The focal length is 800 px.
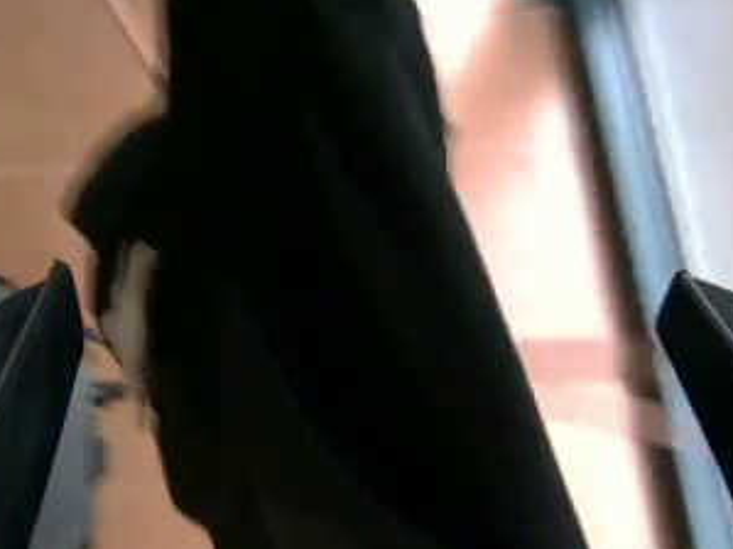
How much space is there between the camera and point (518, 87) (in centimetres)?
150.9

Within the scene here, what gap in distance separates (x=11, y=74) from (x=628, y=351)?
116.4 centimetres

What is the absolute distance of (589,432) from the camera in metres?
1.327

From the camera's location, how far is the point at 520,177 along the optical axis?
4.765 feet

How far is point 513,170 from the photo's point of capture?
1454mm

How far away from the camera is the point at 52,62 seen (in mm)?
1378

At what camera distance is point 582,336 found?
4.517 ft

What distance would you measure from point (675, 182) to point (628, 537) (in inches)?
25.36

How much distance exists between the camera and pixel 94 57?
1394 mm

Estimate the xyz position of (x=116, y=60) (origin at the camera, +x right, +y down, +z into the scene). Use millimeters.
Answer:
(-440, -375, 1399)

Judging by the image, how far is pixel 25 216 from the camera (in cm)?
128.7

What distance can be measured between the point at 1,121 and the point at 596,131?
1.054 meters

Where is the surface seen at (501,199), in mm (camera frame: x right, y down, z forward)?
(234, -128, 1432)

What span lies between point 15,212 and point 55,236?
3.03 inches

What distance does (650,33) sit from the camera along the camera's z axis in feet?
5.171

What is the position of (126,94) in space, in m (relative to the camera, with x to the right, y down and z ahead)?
(-0.419, -0.311, 1.382)
